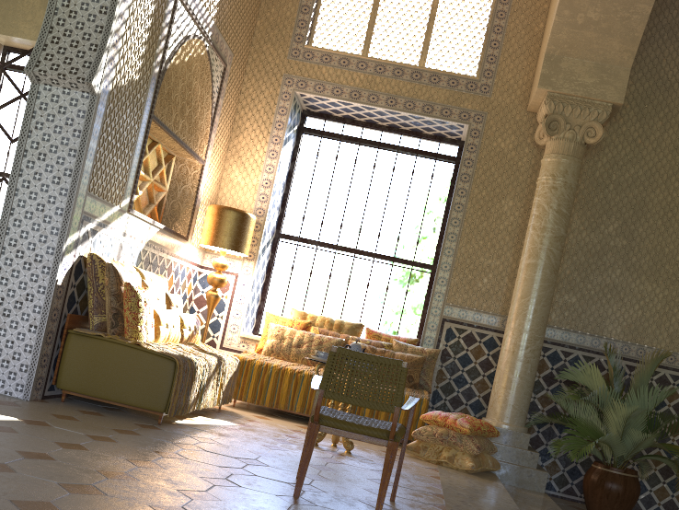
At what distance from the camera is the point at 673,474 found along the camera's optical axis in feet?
39.4

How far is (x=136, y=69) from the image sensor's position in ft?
30.0

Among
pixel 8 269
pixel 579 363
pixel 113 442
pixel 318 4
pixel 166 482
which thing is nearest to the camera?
pixel 166 482

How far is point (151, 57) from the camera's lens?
9.47m

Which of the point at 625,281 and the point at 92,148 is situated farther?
the point at 625,281

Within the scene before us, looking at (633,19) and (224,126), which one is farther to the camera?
(224,126)

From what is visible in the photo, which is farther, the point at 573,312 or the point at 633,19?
the point at 573,312

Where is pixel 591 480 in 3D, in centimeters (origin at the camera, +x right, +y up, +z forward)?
(340, -303, 1074)

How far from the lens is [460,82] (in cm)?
1305

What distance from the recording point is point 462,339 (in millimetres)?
12548

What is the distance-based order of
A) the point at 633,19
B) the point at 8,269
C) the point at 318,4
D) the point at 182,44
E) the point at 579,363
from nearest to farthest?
the point at 8,269 < the point at 182,44 < the point at 633,19 < the point at 579,363 < the point at 318,4

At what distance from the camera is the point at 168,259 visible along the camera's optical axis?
449 inches

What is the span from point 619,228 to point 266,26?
21.0ft

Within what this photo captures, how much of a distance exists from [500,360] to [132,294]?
5.65m

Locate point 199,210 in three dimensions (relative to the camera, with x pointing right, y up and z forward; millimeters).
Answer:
(-2110, 662, 12382)

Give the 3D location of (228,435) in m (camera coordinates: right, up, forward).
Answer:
(-1.19, -1.93, 8.57)

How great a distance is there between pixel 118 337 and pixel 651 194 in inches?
330

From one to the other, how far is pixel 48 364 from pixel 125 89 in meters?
3.02

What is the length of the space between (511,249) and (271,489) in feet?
24.3

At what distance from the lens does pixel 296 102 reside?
13.6 metres

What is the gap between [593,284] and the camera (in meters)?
12.5

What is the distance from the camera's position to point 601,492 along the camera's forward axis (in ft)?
34.7

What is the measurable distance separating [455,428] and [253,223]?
14.3 ft
